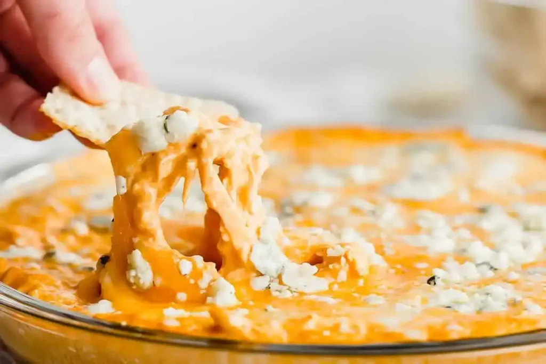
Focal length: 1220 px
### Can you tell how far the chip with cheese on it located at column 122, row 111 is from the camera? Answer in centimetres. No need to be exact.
38cm

